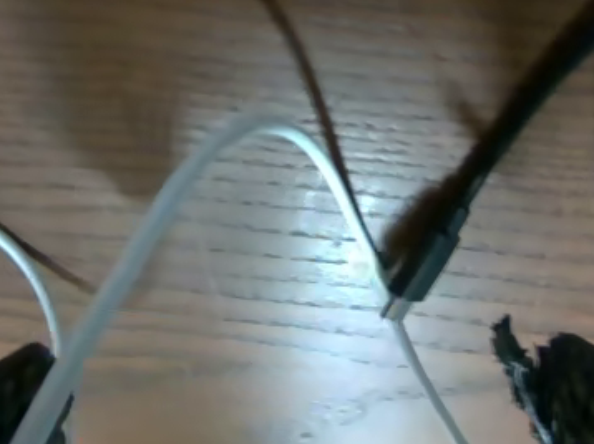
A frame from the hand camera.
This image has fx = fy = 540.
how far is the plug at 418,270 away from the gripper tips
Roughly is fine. approximately 45 millimeters
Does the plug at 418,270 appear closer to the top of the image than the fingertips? yes
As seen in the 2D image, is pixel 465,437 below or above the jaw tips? below
